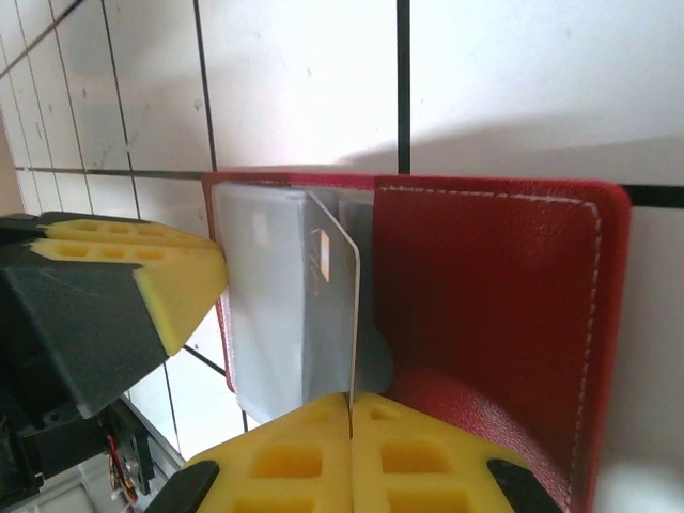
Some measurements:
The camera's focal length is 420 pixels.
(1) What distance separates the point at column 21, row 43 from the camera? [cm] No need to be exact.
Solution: 37
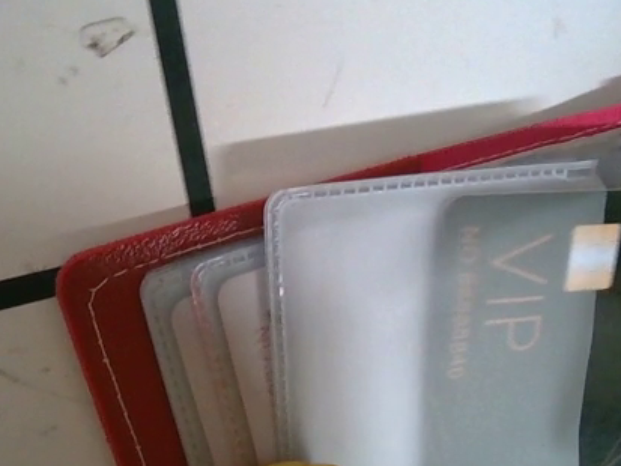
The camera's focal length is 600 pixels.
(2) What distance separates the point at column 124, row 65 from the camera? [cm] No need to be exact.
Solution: 8
